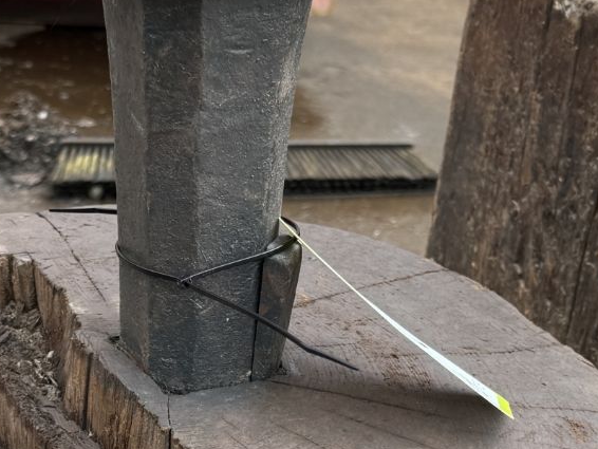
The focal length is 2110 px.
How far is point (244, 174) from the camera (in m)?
1.136
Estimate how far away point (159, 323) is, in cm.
116.5
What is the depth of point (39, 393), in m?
1.274
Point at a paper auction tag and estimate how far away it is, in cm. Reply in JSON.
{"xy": [406, 330], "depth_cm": 121.8}
